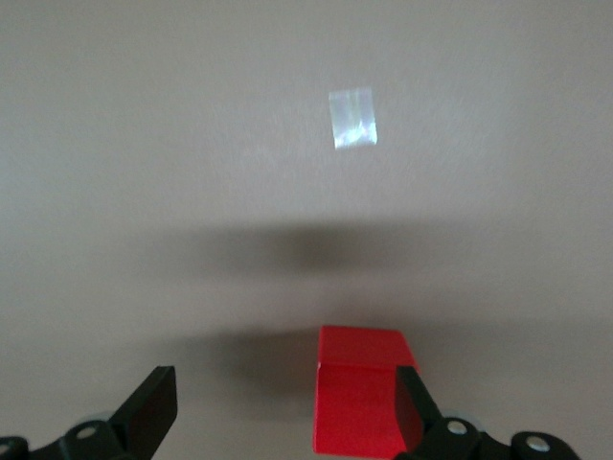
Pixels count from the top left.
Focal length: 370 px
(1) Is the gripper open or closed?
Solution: The gripper is open, with its two fingers apart.
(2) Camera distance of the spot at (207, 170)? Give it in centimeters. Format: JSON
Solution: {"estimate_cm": 21.3}
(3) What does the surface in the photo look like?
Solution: A plain, light grey surface
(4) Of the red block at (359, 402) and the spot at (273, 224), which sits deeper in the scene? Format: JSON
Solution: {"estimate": "spot at (273, 224)"}
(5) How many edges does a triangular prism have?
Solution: Nine edges
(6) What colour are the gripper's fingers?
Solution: The gripper's fingers are black.
